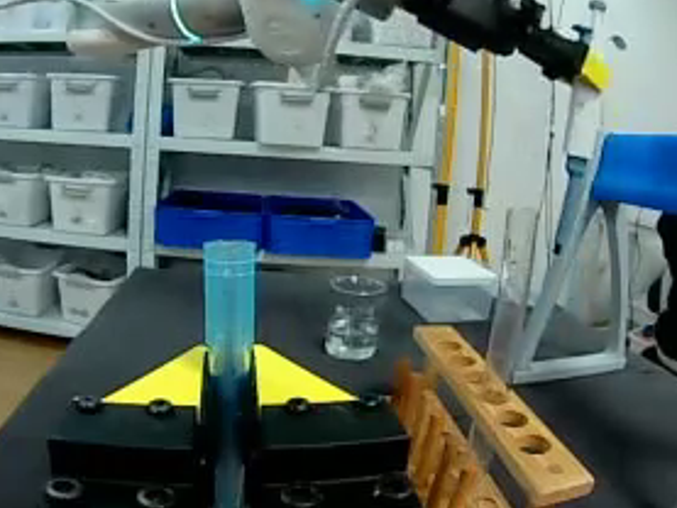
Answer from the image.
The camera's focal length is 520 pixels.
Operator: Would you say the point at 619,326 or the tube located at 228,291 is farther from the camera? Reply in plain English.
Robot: It's the point at 619,326.
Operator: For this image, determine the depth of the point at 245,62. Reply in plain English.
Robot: I'd say 2.22 meters.
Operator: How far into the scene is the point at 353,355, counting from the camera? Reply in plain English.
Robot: Estimated at 0.57 meters.
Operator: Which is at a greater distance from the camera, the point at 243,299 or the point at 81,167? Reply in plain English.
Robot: The point at 81,167, it's more distant.
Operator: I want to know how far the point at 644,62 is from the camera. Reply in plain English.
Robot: It's 2.70 meters away.
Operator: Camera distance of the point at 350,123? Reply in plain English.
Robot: 1.95 meters.
